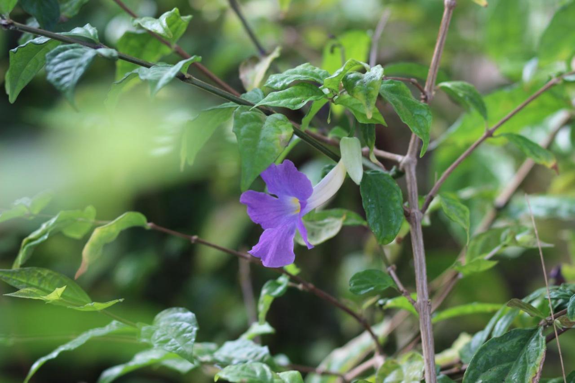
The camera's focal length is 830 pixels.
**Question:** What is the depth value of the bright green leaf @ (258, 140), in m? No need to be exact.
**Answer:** 0.31 m

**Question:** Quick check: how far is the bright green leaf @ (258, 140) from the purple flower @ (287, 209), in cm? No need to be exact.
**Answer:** 6 cm

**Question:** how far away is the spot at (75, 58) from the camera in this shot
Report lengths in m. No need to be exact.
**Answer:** 0.32 m

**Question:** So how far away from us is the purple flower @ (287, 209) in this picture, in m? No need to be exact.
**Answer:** 0.36 m

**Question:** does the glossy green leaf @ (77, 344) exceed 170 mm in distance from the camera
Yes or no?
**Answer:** yes

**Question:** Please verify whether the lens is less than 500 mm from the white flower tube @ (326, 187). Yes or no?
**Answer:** yes

